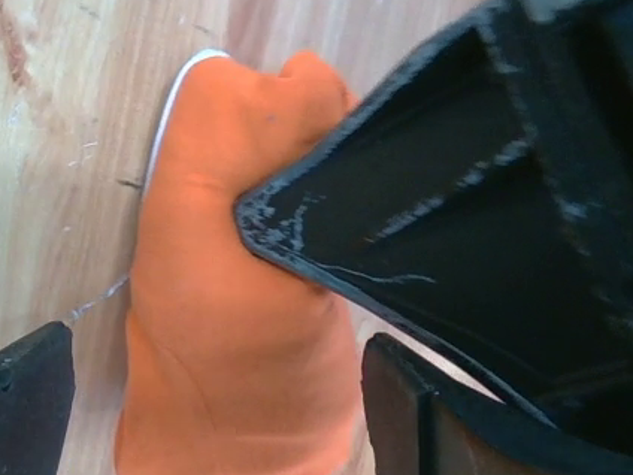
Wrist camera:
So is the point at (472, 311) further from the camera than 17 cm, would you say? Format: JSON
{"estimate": false}
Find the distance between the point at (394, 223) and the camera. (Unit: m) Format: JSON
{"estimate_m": 0.127}
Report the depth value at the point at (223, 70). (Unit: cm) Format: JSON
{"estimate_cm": 15.7}
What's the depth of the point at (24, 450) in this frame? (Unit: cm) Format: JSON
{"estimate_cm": 10.9}
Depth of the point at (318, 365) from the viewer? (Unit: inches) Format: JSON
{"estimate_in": 6.2}
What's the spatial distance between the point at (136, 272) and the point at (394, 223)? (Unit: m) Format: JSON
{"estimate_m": 0.068}
